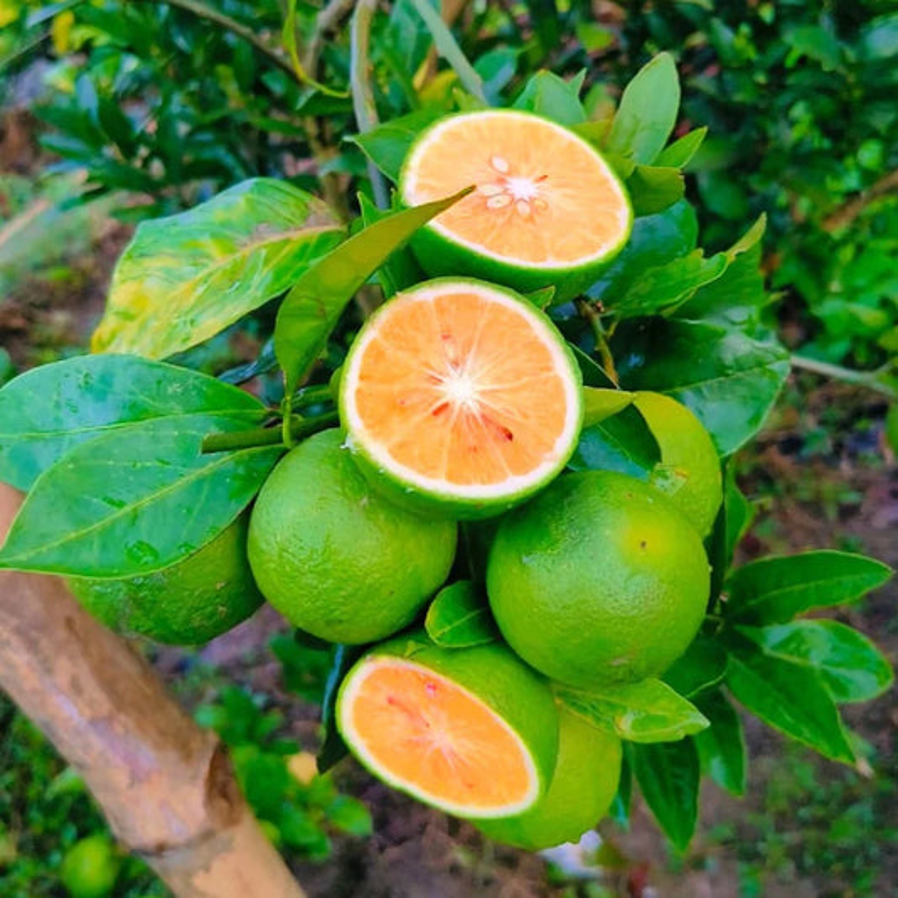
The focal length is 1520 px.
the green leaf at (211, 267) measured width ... 3.9cm
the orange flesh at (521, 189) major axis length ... 6.4cm
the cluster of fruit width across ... 17.6cm
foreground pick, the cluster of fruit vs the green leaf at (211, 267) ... the cluster of fruit
